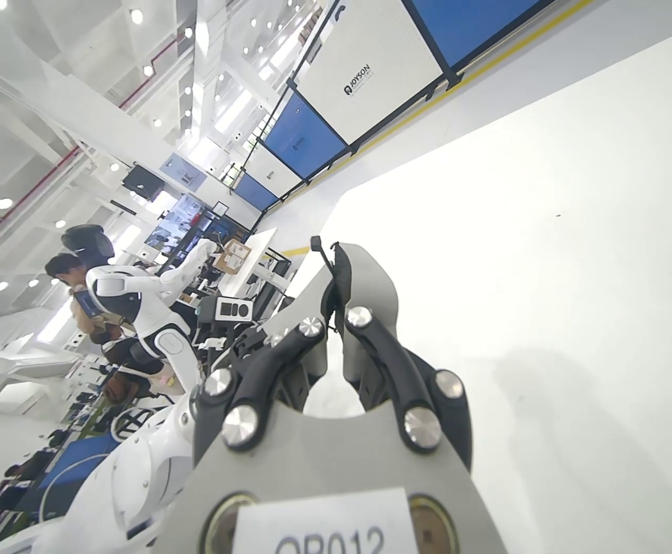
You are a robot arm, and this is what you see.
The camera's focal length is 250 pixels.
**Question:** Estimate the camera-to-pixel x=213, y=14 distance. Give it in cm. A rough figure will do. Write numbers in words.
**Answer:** four hundred twenty-seven centimetres

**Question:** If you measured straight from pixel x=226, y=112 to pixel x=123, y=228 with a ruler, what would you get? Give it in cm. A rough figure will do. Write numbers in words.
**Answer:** three hundred thirty centimetres

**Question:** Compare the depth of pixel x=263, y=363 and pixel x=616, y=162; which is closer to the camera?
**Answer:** pixel x=263, y=363

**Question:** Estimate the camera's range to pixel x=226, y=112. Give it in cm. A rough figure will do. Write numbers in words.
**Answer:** five hundred fifteen centimetres

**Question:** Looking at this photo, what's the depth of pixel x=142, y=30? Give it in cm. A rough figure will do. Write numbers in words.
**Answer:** three hundred eighty-five centimetres

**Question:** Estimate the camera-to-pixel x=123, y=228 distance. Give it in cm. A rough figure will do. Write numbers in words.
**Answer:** four hundred seventy-eight centimetres

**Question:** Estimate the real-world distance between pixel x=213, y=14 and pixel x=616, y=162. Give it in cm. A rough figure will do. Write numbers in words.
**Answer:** six hundred fifty-six centimetres

